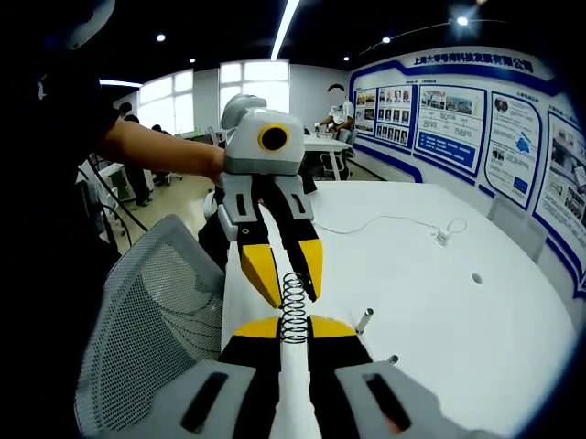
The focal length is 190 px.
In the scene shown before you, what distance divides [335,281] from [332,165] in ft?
6.757

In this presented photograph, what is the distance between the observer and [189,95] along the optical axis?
3.241 m

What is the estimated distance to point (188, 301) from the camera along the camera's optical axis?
0.274 metres

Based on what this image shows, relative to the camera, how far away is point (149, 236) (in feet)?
0.763

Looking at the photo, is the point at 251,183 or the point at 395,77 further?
the point at 395,77

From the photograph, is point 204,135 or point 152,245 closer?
point 152,245

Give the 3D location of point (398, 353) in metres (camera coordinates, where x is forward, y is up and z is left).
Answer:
(0.220, -0.195, -0.158)

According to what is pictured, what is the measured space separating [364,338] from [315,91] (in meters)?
4.914

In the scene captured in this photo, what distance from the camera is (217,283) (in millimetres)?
353

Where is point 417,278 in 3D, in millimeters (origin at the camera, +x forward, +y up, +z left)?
(355, -113, -268)

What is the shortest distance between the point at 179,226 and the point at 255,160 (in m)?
0.213

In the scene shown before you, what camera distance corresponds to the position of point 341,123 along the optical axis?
2.396 metres

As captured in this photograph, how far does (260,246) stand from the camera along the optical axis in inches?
5.54

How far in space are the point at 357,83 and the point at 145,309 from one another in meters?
4.980

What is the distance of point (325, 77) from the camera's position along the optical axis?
3.605 metres

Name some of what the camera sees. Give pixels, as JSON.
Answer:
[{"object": "spring", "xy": [293, 308]}]

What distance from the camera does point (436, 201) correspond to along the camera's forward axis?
747 mm

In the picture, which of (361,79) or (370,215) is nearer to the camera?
(370,215)
